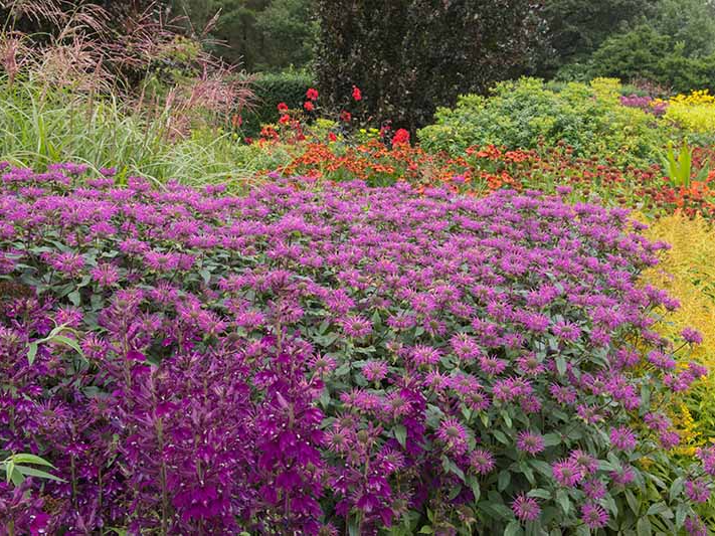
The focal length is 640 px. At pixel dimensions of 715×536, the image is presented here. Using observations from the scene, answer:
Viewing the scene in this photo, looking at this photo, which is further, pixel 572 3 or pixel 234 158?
pixel 572 3

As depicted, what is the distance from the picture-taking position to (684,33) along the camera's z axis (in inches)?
890

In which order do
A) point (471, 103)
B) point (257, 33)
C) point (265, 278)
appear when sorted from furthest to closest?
point (257, 33)
point (471, 103)
point (265, 278)

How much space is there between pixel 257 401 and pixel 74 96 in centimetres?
356

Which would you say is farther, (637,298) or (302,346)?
(637,298)

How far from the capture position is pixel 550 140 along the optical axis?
7117 mm

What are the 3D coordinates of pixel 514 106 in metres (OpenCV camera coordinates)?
(1.98, -2.04, 8.10)

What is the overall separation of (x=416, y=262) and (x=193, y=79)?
17.2 ft

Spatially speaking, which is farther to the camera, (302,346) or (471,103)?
(471,103)

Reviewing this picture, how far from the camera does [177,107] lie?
518cm

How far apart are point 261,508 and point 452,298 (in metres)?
0.93

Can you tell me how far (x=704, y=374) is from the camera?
215 cm

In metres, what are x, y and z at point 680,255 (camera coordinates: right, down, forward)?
(1.80, -0.07, 3.59)

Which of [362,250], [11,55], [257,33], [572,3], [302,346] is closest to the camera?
[302,346]

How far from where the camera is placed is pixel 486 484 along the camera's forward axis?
196 cm

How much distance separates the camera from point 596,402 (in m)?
2.05

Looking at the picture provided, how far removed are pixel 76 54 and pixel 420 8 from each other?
5.72 m

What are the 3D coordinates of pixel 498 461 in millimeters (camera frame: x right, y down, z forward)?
(441, 605, 2014)

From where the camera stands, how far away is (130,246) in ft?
7.02

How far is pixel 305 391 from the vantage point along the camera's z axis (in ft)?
4.22

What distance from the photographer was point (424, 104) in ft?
32.6

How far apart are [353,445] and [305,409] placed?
1.16 feet

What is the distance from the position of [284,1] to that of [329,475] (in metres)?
28.7
